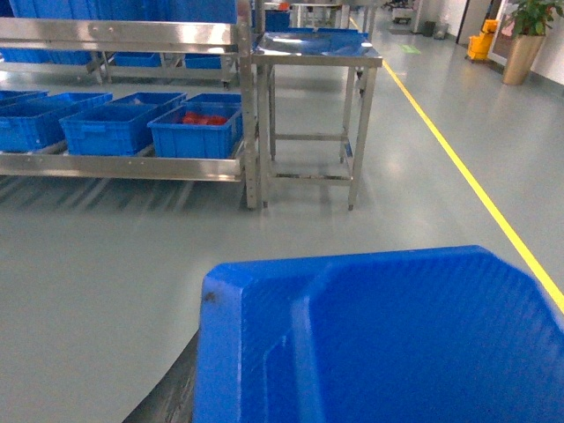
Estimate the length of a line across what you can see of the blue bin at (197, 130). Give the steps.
Real size ≈ 39.0 cm
Opposite edges: (152, 130), (238, 130)
Apparent size = 238 - 152 = 86 px
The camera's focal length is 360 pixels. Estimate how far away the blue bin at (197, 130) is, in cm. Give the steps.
Distance from the camera = focal length · real size / apparent size = 360 · 39.0 / 86 = 163.3 cm
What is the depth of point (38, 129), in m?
1.634
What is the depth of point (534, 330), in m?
0.074
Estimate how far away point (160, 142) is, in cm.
158.0
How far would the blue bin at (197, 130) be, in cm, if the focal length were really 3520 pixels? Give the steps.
Distance from the camera = focal length · real size / apparent size = 3520 · 39.0 / 86 = 1596.3 cm
